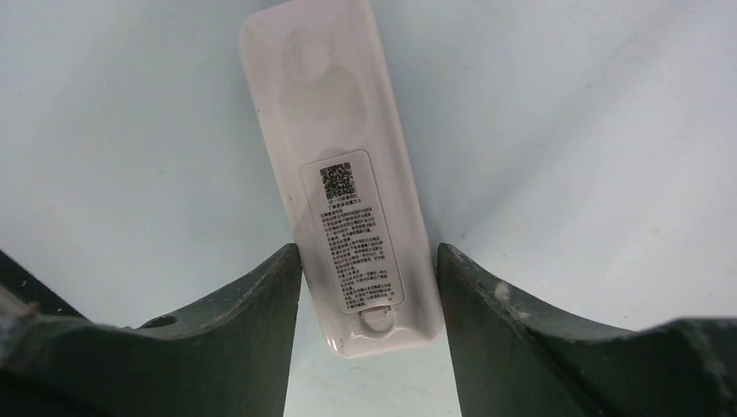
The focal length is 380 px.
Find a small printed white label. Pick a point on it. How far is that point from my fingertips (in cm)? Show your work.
Where the fingertips would meet: at (370, 253), depth ≈ 14.9 cm
Small printed white label: at (339, 180), depth ≈ 12.8 cm
Ahead = object depth - fingertip depth = 12.8 - 14.9 = -2.1 cm
Right of the fingertips ≈ -1.0 cm
Down from the fingertips ≈ -2.7 cm
Total distance = √(ahead² + right² + down²) = √((-2.1)² + (-1.0)² + (-2.7)²) = 3.6 cm
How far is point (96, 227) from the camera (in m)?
0.16
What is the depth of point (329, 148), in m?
0.13
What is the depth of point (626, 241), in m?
0.14
